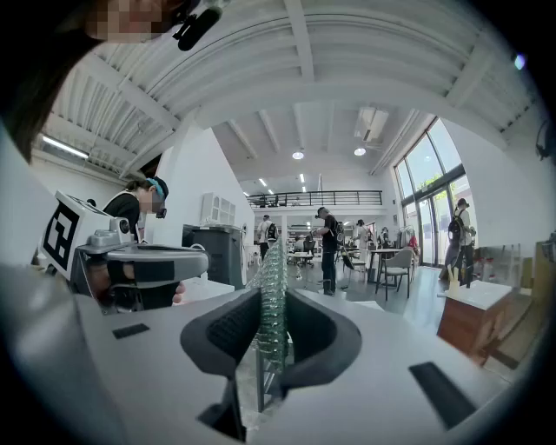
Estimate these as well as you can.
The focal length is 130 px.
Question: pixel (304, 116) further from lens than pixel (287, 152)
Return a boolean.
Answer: false

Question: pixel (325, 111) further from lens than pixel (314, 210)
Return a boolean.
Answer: false

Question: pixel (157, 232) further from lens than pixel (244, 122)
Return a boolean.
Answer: false

